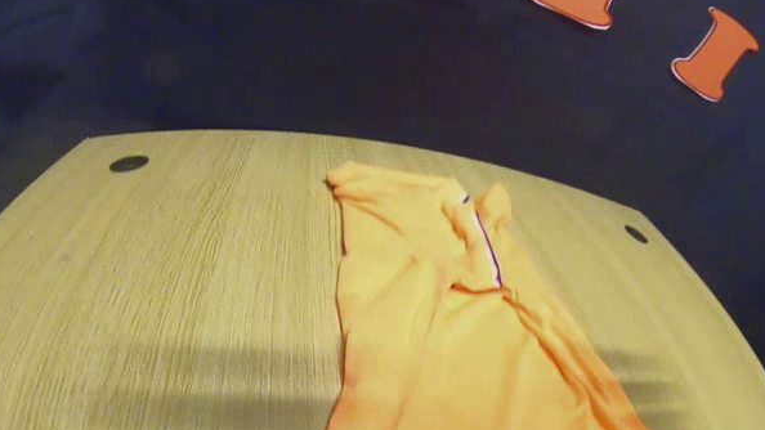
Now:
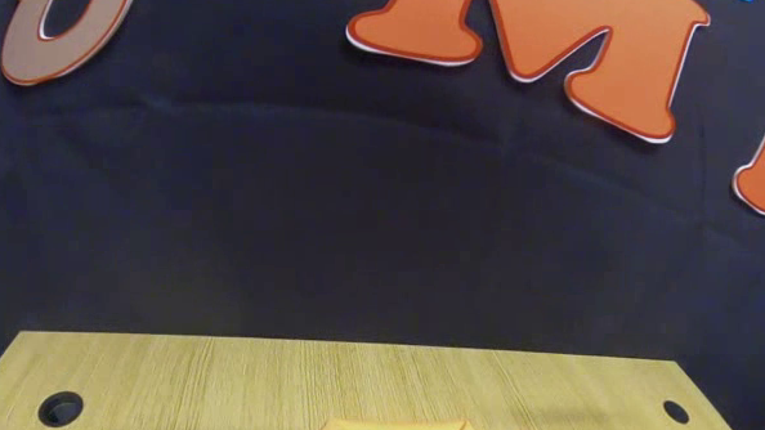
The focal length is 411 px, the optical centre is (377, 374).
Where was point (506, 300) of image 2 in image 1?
[486, 121]
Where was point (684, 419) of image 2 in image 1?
[643, 240]
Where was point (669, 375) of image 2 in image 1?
[631, 213]
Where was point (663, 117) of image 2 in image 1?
[603, 15]
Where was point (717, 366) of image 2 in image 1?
[675, 222]
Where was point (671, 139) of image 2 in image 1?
[610, 28]
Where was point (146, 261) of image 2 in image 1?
[213, 83]
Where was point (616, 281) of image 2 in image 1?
[572, 117]
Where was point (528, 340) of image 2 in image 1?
[504, 157]
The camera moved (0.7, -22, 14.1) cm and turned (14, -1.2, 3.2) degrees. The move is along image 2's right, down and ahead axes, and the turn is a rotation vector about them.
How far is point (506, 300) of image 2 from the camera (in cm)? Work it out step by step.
In image 1: (486, 121)
Lens distortion: too large to triangulate
Depth by eye ≈ 46.1 cm
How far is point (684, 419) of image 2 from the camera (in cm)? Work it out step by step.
In image 1: (643, 240)
Lens distortion: too large to triangulate
Depth by eye ≈ 46.6 cm
